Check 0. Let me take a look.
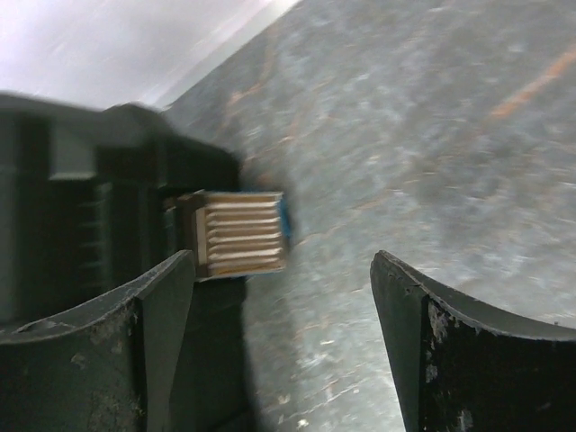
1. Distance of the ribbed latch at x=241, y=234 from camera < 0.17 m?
No
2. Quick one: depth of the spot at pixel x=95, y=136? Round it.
0.21 m.
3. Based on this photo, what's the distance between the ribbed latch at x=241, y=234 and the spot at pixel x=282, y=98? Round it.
The distance is about 0.13 m.
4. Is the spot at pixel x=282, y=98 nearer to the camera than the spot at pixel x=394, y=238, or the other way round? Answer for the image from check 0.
Going with the spot at pixel x=394, y=238.
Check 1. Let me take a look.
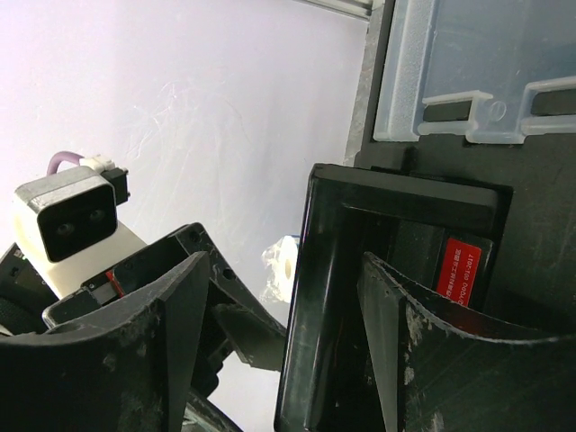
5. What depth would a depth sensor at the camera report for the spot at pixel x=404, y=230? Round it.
That's 0.14 m.
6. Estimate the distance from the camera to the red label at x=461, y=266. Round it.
About 0.11 m from the camera.
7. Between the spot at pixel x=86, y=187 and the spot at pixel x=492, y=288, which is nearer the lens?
The spot at pixel x=492, y=288 is closer to the camera.
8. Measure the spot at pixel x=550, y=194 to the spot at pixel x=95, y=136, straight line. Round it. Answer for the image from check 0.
approx 0.27 m
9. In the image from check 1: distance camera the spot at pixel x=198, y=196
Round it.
It's 0.66 m away.
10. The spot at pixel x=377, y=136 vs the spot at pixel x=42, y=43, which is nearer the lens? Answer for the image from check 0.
The spot at pixel x=377, y=136 is nearer.
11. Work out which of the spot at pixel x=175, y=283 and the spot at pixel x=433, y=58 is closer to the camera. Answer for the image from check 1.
It's the spot at pixel x=175, y=283.
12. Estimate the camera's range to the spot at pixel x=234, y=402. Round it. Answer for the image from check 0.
It's about 0.33 m away.
